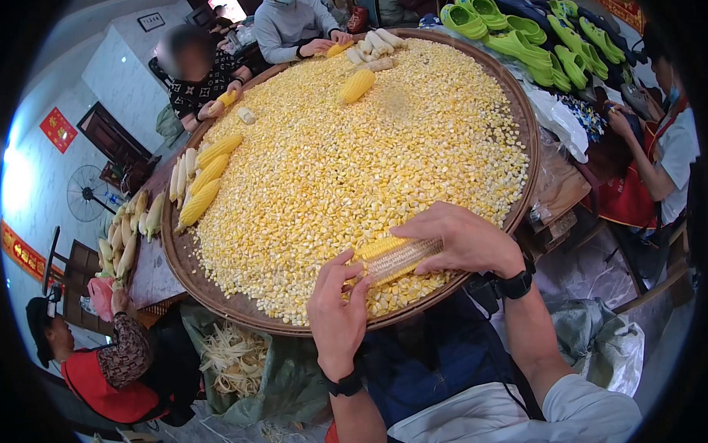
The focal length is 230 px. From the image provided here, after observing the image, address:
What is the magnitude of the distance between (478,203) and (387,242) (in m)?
0.191

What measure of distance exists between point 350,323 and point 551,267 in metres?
0.989

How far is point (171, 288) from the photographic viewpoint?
553mm

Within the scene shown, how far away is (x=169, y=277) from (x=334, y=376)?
69.2 centimetres

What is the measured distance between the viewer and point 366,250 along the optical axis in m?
0.344

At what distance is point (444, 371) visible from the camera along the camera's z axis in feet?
1.324

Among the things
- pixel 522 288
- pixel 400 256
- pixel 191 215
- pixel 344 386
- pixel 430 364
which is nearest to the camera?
pixel 522 288

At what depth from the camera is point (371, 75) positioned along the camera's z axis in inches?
23.36

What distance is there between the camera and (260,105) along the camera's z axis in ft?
2.500

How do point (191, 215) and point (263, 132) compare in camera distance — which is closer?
point (191, 215)

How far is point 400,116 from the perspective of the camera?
1.773 ft

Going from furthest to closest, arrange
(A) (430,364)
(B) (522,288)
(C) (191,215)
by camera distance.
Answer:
(C) (191,215) > (A) (430,364) > (B) (522,288)

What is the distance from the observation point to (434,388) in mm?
379

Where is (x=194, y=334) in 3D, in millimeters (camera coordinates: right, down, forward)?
(-583, 420, 627)

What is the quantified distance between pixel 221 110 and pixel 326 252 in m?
0.847

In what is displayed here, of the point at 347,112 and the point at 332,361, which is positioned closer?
the point at 332,361

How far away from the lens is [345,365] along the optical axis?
0.263 metres

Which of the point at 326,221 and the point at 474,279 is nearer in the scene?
the point at 474,279

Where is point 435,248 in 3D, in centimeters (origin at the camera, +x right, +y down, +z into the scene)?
(12.1, 4.0, 32.9)

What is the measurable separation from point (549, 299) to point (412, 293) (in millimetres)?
874

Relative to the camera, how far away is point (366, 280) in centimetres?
33.2

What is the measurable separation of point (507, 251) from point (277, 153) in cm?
57.6

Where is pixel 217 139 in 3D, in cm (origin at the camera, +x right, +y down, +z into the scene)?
(-55.1, -32.9, 77.6)
